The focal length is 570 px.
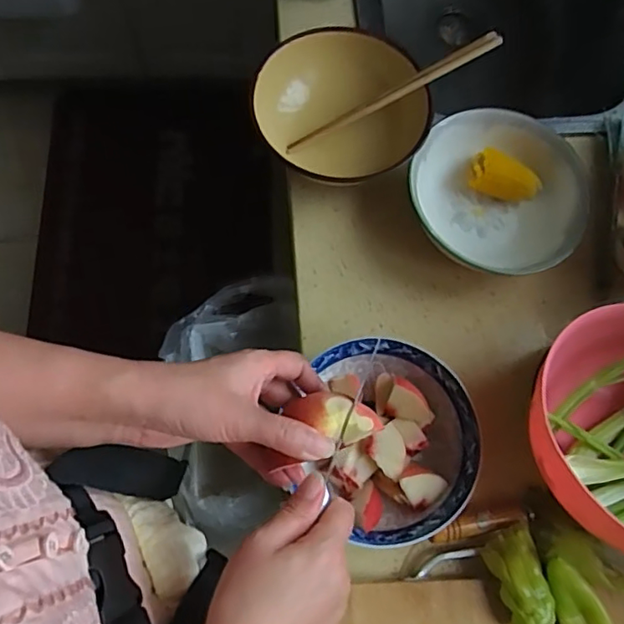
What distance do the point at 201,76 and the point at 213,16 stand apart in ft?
0.54

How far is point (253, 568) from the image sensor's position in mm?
317

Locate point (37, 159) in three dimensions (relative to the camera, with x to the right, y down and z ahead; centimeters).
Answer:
(-68.4, -38.0, 141.5)

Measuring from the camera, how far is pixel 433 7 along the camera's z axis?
3.060ft

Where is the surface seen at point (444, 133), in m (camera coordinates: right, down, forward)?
(0.133, -0.180, 0.572)

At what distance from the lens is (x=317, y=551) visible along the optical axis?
12.66 inches

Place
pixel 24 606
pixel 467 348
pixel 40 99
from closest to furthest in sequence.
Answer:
pixel 24 606 < pixel 467 348 < pixel 40 99

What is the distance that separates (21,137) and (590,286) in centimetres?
136.4

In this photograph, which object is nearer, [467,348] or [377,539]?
[377,539]

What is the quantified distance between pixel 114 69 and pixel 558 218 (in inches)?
45.83

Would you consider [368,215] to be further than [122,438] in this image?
Yes

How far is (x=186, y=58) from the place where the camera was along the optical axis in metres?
1.34

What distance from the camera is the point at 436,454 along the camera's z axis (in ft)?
1.64

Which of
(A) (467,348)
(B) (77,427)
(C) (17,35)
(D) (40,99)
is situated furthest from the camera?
(D) (40,99)

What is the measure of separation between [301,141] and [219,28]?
818 mm

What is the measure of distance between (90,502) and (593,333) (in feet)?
1.36

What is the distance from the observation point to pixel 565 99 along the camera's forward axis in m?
0.78

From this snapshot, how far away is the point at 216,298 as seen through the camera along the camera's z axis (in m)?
0.66

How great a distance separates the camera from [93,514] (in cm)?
32.7

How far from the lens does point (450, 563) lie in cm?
49.0

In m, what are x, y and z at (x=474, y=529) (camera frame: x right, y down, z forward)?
(0.140, 0.187, 0.489)

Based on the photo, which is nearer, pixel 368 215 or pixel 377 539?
pixel 377 539

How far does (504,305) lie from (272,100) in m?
0.31
